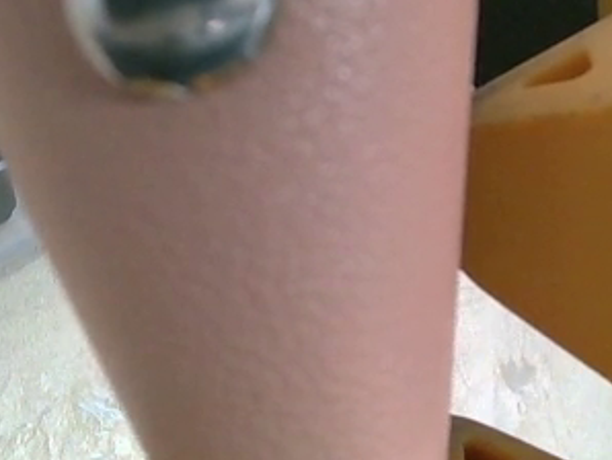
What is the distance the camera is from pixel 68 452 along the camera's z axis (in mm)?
273

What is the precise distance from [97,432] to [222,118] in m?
0.260

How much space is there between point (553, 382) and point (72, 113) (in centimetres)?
39.2

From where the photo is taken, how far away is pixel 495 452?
3.17 inches

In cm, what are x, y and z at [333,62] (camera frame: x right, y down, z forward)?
(0.1, -0.9, 4.1)

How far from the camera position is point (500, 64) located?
88mm

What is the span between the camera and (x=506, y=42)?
87mm

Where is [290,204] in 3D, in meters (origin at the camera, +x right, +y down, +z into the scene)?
(-0.001, -0.001, 0.043)

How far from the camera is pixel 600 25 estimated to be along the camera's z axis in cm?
5.9

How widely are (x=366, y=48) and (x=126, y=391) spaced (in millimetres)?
27

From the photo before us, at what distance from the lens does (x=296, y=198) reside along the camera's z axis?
43 mm

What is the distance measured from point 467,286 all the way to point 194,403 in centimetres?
37.1

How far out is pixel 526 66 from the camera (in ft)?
0.202

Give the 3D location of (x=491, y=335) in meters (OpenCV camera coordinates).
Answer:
(0.092, 0.052, 0.397)

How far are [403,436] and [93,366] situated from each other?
0.255 meters

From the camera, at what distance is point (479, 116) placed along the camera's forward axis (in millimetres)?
61

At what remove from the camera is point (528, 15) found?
0.085 m

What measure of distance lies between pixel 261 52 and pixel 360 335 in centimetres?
1.8
